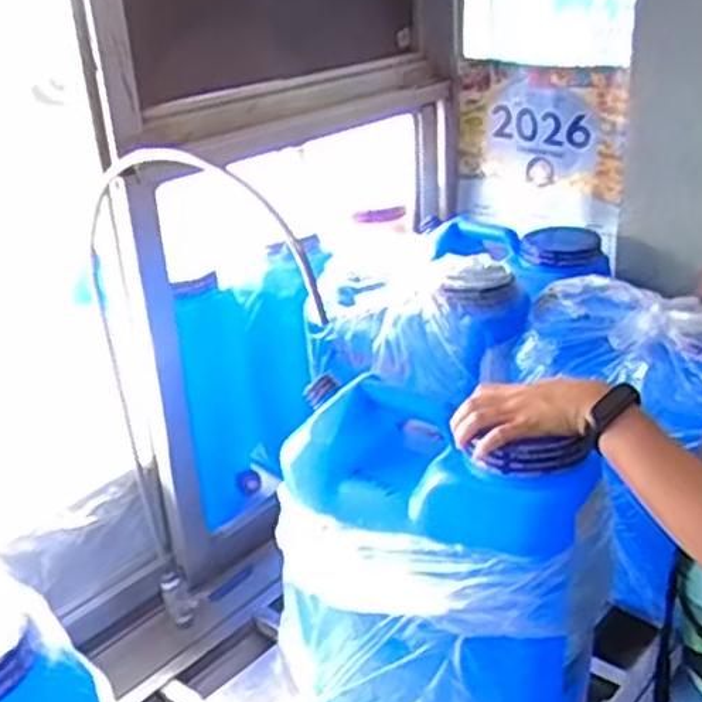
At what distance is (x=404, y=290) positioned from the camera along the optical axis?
4.364 feet

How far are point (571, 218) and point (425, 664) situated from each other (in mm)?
933

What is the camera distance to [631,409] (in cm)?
83.3

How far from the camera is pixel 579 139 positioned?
1.575 meters

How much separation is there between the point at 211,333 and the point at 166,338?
7.07 inches

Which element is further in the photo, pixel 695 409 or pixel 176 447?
pixel 176 447

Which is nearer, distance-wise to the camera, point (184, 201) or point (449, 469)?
point (449, 469)

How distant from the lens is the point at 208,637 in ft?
4.355

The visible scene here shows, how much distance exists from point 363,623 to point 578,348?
1.556ft

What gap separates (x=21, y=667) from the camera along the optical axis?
65.1 cm

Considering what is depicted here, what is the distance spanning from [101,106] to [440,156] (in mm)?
747

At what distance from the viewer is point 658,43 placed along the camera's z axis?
49.66 inches

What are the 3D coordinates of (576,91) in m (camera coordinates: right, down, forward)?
(0.375, -0.431, 1.541)

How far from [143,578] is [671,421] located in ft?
2.479

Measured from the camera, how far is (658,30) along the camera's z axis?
1249 millimetres

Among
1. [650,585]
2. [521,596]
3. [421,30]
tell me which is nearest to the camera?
[521,596]

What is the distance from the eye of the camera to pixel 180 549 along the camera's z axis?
1.410 m

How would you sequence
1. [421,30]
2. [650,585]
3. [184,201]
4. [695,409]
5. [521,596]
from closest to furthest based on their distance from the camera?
[521,596]
[695,409]
[650,585]
[184,201]
[421,30]

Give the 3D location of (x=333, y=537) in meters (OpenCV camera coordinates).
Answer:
(-0.019, 0.199, 0.985)

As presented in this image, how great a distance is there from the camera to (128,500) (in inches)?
52.87

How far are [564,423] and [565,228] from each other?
2.688 feet

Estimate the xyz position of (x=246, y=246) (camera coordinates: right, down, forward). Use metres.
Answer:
(-0.171, -0.171, 1.551)

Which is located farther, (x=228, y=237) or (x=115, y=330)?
(x=228, y=237)
